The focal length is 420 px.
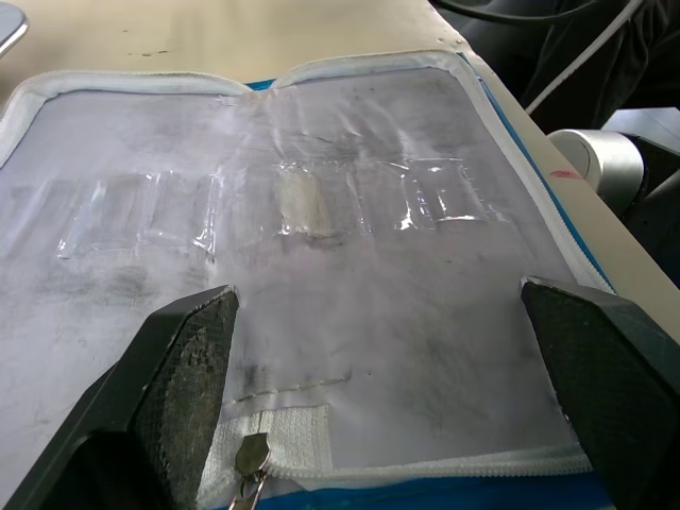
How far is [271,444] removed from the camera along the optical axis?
7.9cm

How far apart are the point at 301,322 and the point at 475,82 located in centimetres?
12.0

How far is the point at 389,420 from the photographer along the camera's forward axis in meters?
0.08

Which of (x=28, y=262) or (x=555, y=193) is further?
(x=555, y=193)

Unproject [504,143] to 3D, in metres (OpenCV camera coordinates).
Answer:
(0.054, -0.036, 0.138)

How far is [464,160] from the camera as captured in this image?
0.438ft

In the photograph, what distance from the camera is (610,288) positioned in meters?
0.10

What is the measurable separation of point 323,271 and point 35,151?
11.0 cm

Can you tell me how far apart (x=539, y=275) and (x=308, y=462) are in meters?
0.07

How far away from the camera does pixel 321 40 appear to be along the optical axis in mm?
209

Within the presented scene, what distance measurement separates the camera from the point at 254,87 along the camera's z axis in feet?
0.56

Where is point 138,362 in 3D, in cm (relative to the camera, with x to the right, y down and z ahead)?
(-3.1, 1.7, 6.2)

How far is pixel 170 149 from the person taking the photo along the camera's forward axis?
0.457 ft

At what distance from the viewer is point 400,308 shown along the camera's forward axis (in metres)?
0.10

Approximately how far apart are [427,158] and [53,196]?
115mm

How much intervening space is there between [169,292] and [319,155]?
65 mm

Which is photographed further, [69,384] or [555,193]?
[555,193]

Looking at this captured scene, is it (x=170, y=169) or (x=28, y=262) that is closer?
(x=28, y=262)

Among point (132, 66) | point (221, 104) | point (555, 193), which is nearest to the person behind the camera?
point (555, 193)

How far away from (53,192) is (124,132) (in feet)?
0.11

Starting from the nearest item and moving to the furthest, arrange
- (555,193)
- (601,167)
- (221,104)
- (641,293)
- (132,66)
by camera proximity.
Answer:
1. (641,293)
2. (555,193)
3. (221,104)
4. (132,66)
5. (601,167)

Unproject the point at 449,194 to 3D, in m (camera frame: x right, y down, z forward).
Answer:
(0.032, -0.017, 0.124)

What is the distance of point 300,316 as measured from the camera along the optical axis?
0.10 m
